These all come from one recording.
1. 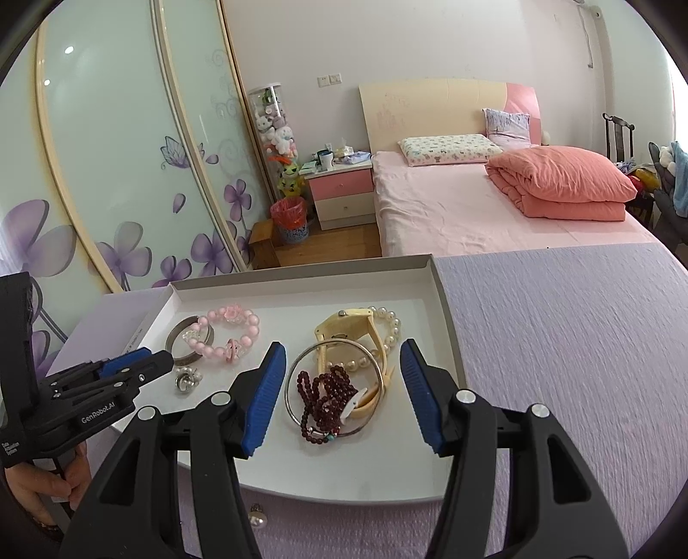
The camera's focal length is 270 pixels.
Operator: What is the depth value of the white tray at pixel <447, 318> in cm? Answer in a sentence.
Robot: I'd say 18.9 centimetres.
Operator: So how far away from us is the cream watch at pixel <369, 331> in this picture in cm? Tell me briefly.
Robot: Depth: 19.6 centimetres.
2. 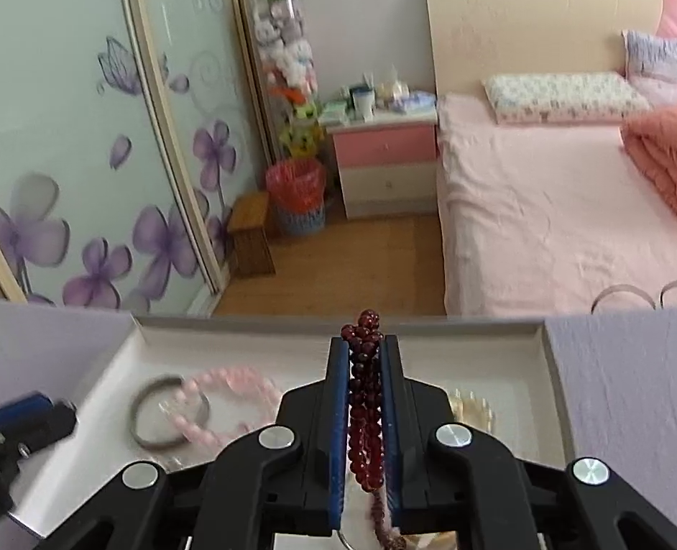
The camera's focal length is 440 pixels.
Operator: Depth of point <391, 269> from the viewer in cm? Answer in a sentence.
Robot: Its depth is about 167.7 centimetres.
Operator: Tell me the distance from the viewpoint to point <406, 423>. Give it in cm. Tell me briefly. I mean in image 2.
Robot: Estimated at 8.7 centimetres.
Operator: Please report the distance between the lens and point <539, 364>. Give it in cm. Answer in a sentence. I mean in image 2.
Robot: I'd say 26.7 centimetres.
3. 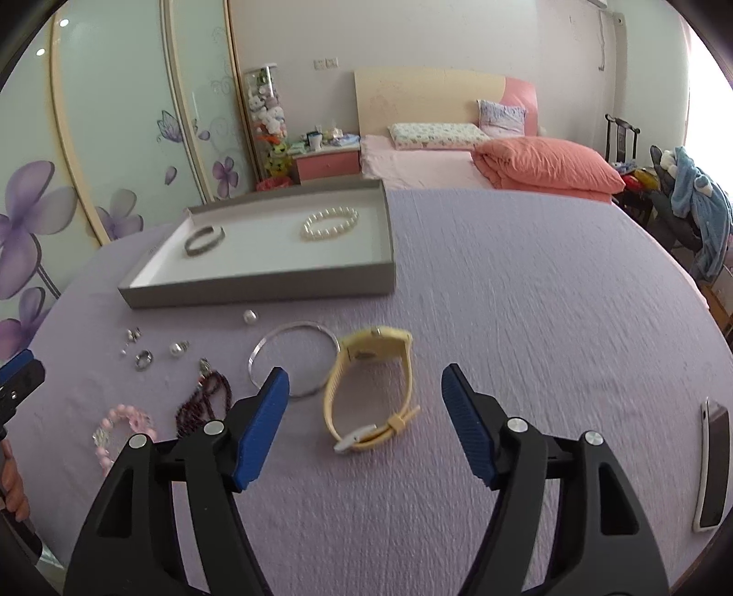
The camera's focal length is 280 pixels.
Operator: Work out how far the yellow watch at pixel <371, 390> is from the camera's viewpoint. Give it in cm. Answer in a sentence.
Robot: I'd estimate 18.0 centimetres.
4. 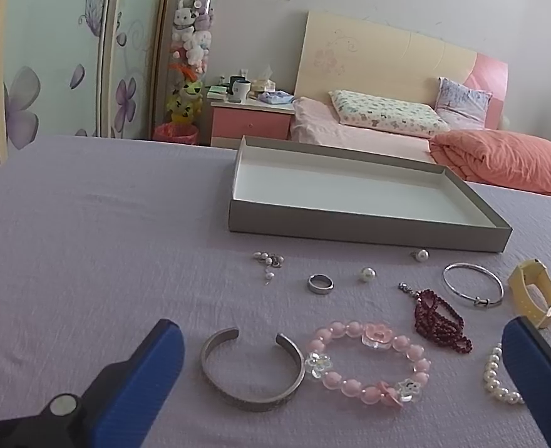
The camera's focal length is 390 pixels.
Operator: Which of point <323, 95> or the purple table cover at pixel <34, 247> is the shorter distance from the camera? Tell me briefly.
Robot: the purple table cover at pixel <34, 247>
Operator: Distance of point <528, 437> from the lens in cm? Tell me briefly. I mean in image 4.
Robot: Roughly 18.9 centimetres.
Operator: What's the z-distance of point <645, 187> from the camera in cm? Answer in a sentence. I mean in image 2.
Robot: The depth is 101.5 centimetres.
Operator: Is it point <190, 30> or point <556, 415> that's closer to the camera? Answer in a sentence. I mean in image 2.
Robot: Point <556, 415> is closest.
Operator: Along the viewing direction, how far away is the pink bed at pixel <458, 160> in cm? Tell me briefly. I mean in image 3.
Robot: Roughly 141.3 centimetres from the viewpoint.
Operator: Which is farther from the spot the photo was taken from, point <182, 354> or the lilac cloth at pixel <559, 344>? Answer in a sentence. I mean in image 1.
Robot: It's point <182, 354>.
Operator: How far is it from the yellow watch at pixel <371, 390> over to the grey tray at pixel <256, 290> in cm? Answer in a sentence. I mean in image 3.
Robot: I get 12.7 centimetres.
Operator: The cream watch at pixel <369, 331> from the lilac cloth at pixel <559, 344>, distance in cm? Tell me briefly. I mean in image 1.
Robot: Straight line: 17.0 centimetres.
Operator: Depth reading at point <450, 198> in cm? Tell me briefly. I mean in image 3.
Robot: About 38.5 centimetres from the camera.
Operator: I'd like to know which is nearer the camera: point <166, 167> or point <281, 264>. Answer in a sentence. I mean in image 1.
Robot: I'd say point <166, 167>.
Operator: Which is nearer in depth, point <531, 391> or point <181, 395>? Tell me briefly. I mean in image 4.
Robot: point <531, 391>
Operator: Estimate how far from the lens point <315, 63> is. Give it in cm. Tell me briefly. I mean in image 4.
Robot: Maybe 219.3 centimetres.
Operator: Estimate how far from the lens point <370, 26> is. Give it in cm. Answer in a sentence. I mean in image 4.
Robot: Its depth is about 209.8 centimetres.
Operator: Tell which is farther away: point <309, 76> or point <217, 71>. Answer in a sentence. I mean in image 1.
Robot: Point <309, 76> is deeper.
